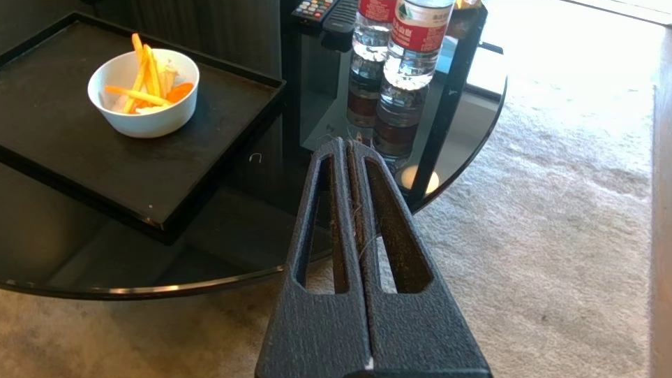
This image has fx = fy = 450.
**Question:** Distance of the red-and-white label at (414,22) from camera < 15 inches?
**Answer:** No.

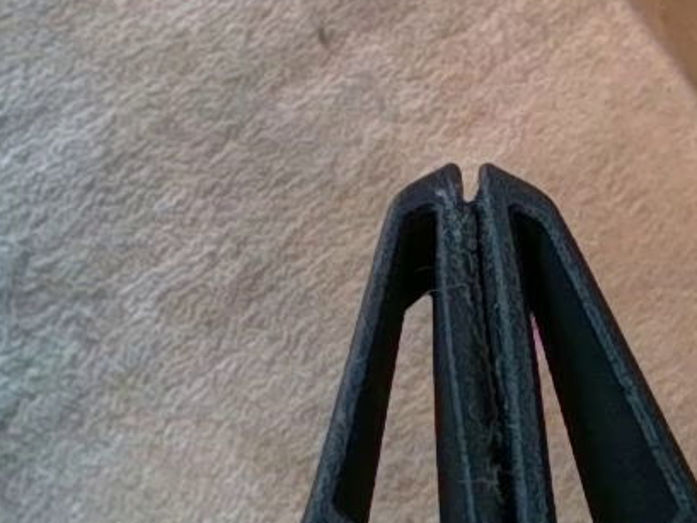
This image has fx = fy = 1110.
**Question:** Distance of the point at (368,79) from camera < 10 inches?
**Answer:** No.

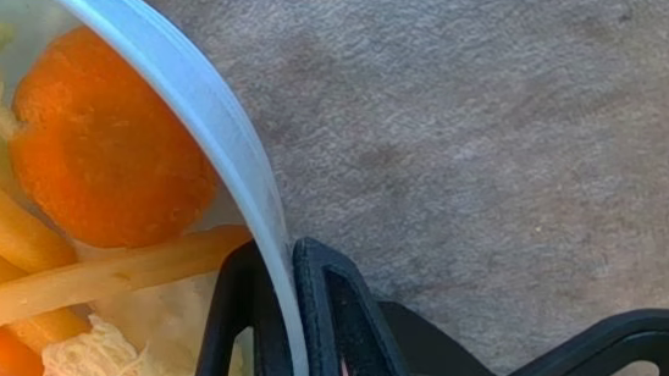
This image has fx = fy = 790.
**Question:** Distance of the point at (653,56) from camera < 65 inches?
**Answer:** Yes.

